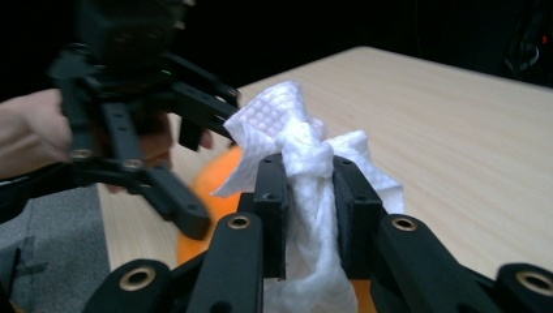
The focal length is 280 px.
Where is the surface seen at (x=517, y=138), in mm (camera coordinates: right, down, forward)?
(285, -21, 333)

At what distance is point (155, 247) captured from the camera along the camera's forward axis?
0.267m

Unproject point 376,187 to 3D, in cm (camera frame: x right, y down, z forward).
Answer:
(3.6, 1.1, 10.3)

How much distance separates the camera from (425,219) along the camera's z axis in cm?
25.6

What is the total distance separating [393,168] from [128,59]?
274 mm

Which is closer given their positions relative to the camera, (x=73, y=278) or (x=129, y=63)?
(x=129, y=63)

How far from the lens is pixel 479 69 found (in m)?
1.493

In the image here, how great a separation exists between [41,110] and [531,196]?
16.22 inches

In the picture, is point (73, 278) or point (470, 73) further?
point (73, 278)

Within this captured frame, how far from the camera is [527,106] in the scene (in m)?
0.386

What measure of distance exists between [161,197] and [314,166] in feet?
0.281

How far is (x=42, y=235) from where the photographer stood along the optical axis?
4.055 ft

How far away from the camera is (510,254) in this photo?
0.220 metres

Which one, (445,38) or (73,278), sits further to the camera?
(445,38)

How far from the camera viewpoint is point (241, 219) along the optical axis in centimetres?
6.8

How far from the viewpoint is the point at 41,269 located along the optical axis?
109.4 centimetres

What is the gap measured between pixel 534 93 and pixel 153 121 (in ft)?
1.696

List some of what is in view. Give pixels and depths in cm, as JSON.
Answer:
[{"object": "bunched white wipe", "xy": [307, 163], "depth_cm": 8.9}]
